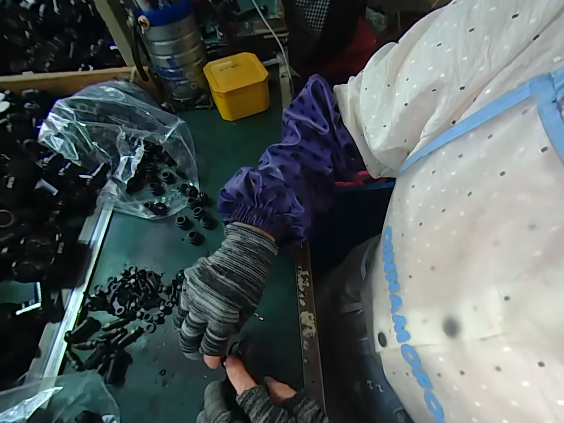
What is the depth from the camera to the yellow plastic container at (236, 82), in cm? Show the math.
Edges: (230, 55), (250, 116)
Physical size parallel to the image plane ≈ 11.7 cm
Size in the image = √((250 - 230)² + (116 - 55)²) = 64 px
Focal length ≈ 280 px
Distance = focal length · physical size / size in the image = 280 · 11.7 / 64 = 51.2 cm
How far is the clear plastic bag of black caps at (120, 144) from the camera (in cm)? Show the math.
Edges: (63, 98), (184, 207)
Physical size parallel to the image plane ≈ 25.5 cm
Size in the image = √((184 - 63)² + (207 - 98)²) = 163 px
Distance = focal length · physical size / size in the image = 280 · 25.5 / 163 = 43.8 cm
